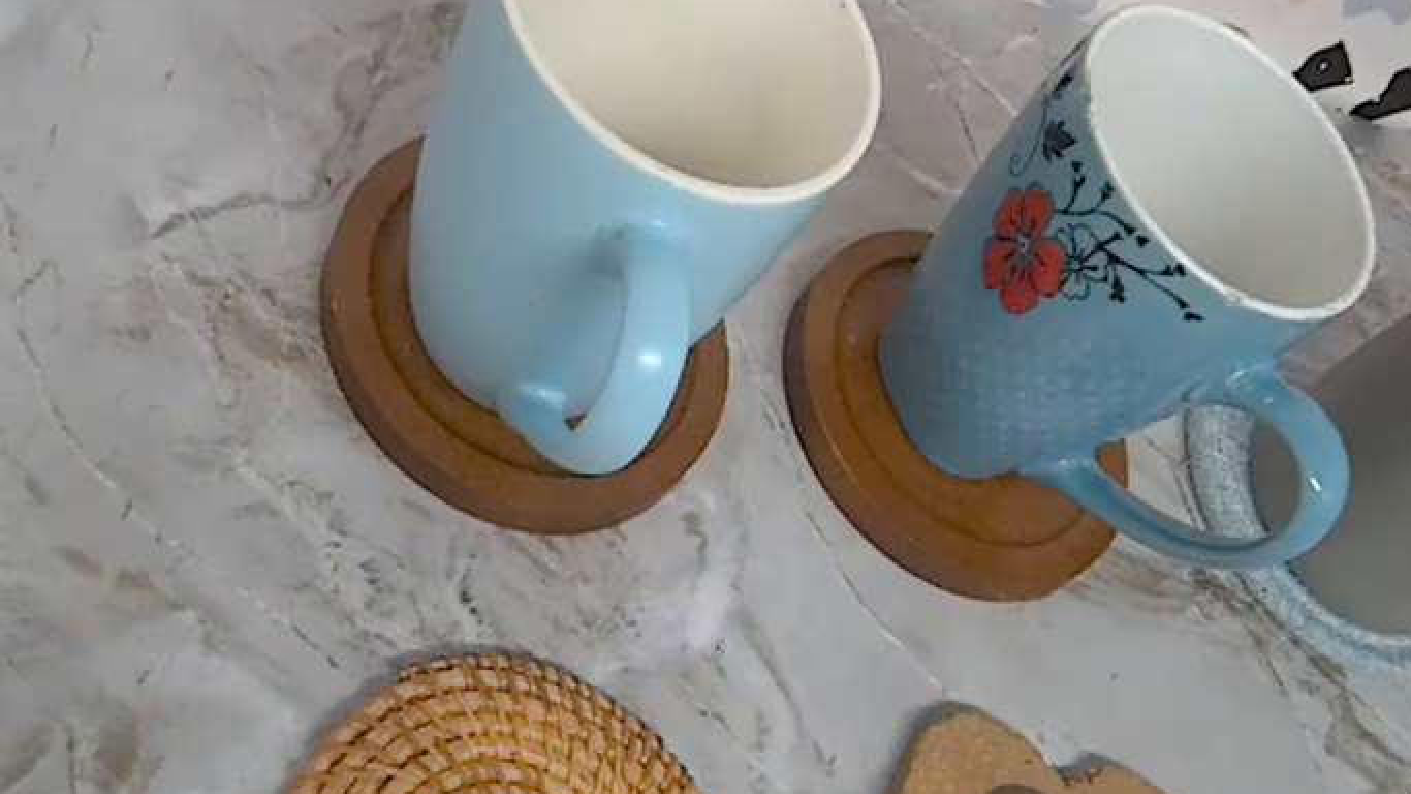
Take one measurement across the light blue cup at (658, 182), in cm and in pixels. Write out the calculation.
Actual size ≈ 7.2 cm
Edge pixels: (458, 36), (769, 263)
Size in pixels = √((769 - 458)² + (263 - 36)²) = 385 px
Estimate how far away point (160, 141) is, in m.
0.350
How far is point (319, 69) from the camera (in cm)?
37.7
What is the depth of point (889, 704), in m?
0.357
